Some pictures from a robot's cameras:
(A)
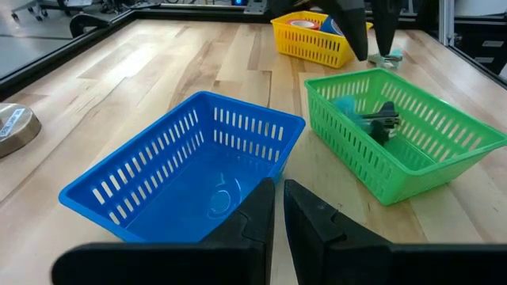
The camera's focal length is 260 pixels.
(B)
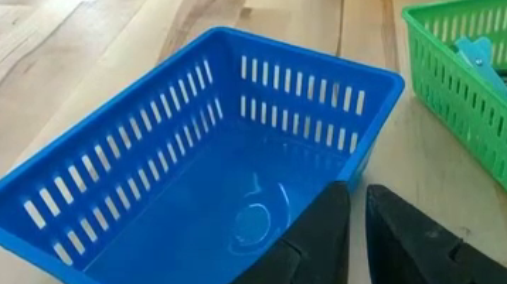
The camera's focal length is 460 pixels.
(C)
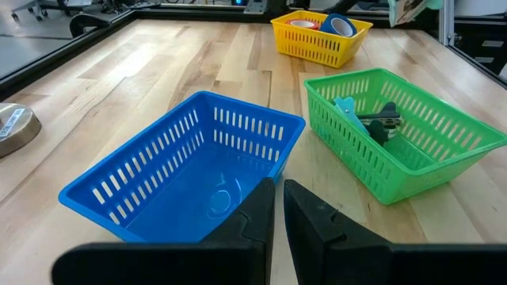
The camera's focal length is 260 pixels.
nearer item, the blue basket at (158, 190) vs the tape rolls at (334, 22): The blue basket.
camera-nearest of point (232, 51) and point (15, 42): Point (232, 51).
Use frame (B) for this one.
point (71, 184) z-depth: 8.2 inches.
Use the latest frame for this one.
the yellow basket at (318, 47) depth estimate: 17.8 inches.
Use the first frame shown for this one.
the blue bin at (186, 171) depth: 10.1 inches.
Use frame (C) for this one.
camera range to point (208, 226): 8.3 inches.
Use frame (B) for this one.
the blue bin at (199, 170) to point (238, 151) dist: 1.0 inches.
